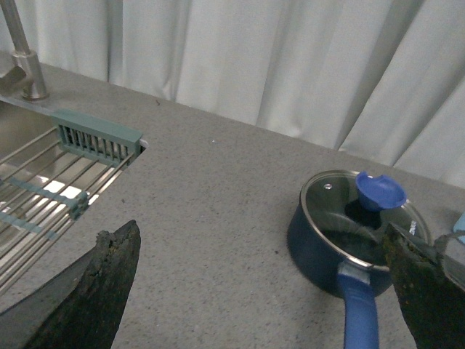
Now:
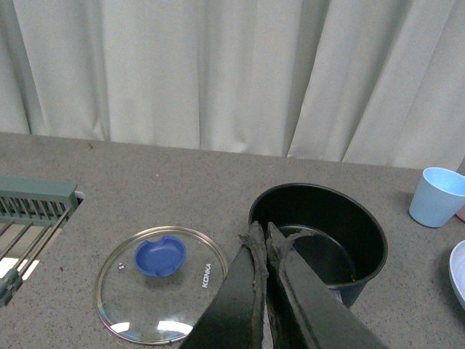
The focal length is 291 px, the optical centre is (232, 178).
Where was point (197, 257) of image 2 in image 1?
[239, 220]
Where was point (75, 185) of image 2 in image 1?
[141, 134]
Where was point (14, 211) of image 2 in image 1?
[85, 146]
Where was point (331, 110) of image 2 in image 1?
[395, 113]
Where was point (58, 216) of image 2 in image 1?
[121, 159]
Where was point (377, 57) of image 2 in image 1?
[459, 67]
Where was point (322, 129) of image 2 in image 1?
[381, 130]
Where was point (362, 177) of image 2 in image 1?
[410, 186]
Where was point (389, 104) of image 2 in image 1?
[459, 118]
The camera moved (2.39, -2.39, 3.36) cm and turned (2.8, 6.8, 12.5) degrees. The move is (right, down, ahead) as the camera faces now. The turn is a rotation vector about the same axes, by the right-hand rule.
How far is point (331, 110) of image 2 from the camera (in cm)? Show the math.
Match in image 1: (395, 113)
Lens distortion: small
With the camera's turn undone = (395, 113) rotated by (-2.8, -6.8, -12.5) degrees = (336, 103)
Disparity in y = 103 - 110 = -7 px, too small to triangulate
Estimated depth: about 57.6 cm
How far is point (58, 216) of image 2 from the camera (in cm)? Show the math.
Match in image 1: (121, 159)
Lens distortion: small
With the camera's turn undone = (121, 159) rotated by (-2.8, -6.8, -12.5) degrees = (80, 202)
Disparity in x = 80 - 58 = 22 px
Pixels from centre = 80 - 232 = -152 px
Depth = (focal length * move right - pixels from centre * move ahead) / disparity = (291 * 2.39 - (-152) * 3.36) / 22 = (695.49 - (-510.72)) / 22 = 1206.21 / 22 = 54.8 cm
